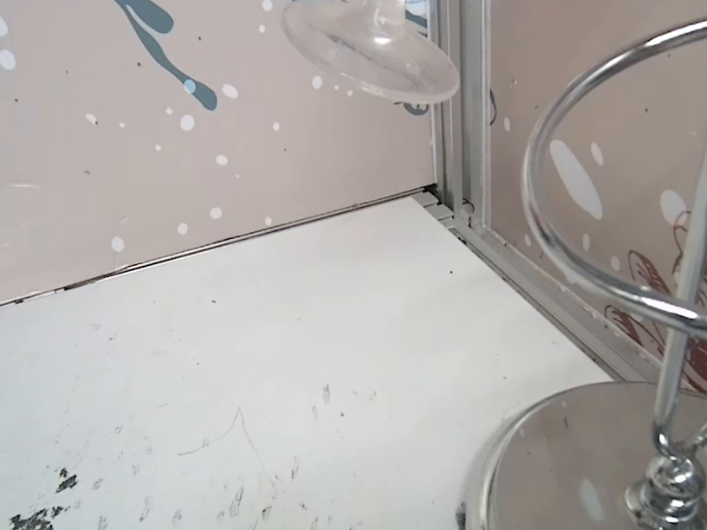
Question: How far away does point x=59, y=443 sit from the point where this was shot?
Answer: I'd estimate 305 mm.

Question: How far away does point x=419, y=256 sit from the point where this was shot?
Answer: I'd estimate 417 mm.

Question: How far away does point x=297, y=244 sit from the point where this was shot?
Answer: I'd estimate 455 mm.

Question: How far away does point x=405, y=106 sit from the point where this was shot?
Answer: I'd estimate 513 mm.

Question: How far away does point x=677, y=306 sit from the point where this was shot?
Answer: I'd estimate 116 mm.

